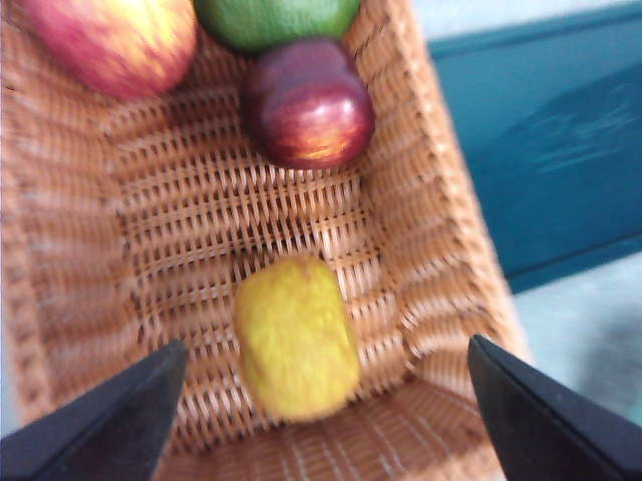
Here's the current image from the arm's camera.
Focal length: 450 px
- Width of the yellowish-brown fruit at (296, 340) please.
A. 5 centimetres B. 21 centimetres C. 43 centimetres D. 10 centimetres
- A.
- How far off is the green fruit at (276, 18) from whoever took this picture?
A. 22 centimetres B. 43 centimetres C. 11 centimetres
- A.
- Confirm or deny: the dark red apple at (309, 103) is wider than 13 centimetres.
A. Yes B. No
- B.
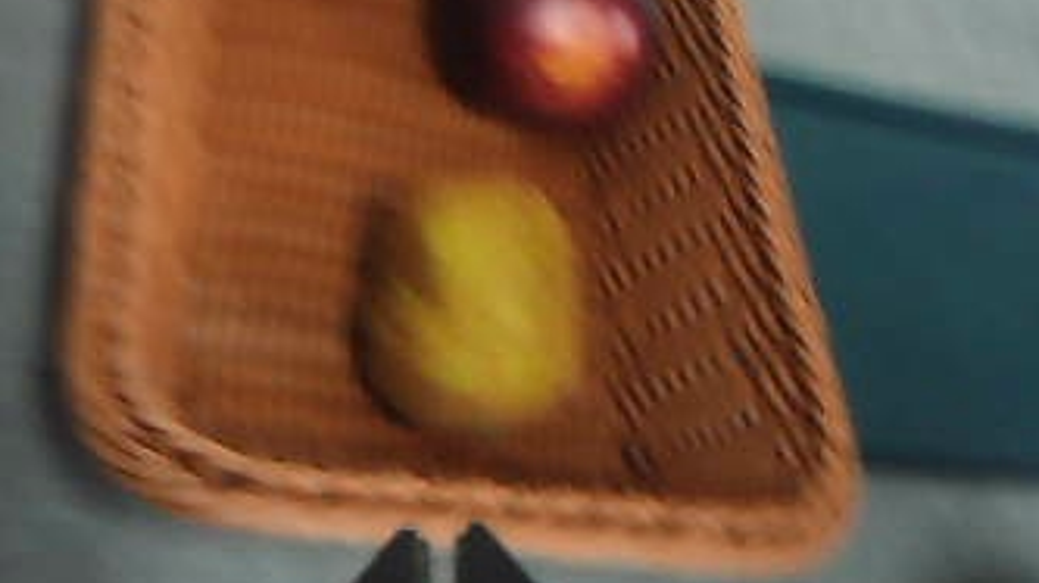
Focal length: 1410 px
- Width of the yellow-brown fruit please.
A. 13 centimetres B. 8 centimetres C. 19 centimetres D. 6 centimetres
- D.
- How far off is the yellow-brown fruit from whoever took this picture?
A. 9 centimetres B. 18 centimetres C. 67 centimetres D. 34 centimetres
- D.
